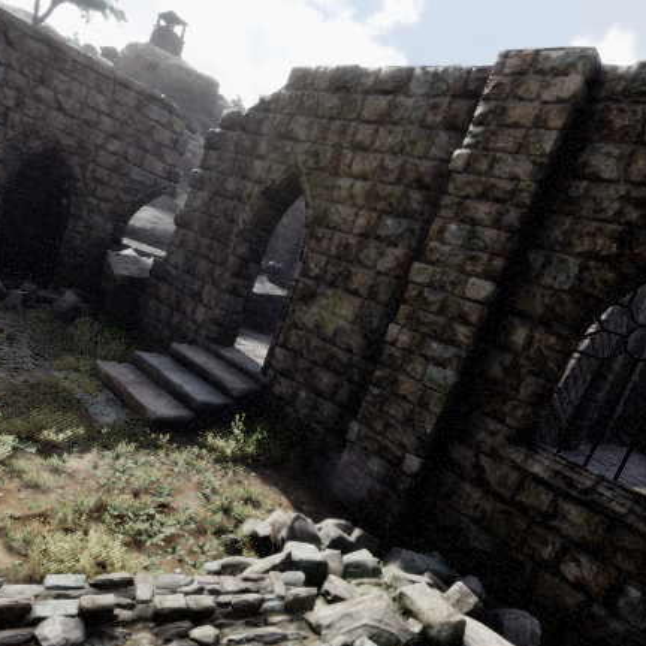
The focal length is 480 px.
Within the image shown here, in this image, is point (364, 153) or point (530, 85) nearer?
point (530, 85)

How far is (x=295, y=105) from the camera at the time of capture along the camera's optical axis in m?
10.1

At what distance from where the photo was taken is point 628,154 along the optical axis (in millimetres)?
6015

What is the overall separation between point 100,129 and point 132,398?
28.0 ft

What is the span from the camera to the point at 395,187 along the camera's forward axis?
8.22 m

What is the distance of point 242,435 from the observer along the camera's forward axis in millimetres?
8325

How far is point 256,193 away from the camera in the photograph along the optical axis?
10474mm

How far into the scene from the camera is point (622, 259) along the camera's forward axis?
19.0ft

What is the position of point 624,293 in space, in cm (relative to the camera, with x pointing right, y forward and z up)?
(380, 598, 34)

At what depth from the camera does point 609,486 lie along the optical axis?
5566 mm

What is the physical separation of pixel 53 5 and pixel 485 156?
6584cm

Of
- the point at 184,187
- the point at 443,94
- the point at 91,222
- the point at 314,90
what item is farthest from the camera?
the point at 184,187

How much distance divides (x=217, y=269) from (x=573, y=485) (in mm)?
8206

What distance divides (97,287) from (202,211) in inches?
195

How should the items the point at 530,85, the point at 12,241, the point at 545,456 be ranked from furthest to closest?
the point at 12,241 > the point at 530,85 > the point at 545,456

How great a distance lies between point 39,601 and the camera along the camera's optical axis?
294 centimetres

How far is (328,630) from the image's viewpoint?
3.99m

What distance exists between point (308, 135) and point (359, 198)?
199 cm

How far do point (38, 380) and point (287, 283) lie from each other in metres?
9.06

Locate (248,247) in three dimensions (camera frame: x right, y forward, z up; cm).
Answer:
(-158, 1066, 156)

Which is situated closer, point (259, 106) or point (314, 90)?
point (314, 90)

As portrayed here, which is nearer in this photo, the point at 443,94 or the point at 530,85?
the point at 530,85

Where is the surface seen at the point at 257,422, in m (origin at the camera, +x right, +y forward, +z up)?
(-1.20, 8.71, -1.86)
